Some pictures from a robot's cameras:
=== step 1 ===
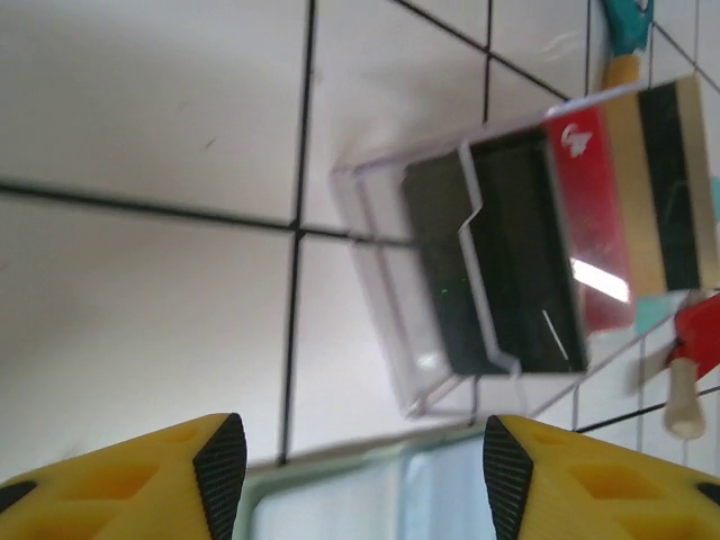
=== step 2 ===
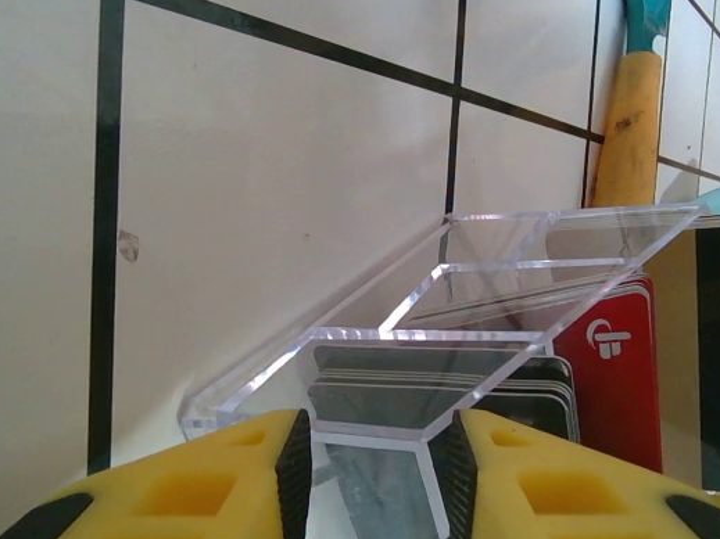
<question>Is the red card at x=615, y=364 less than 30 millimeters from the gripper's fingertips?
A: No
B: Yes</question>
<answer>A</answer>
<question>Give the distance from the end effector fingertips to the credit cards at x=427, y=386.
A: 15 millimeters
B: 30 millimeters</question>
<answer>A</answer>
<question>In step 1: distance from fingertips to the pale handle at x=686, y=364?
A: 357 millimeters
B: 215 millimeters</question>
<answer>A</answer>
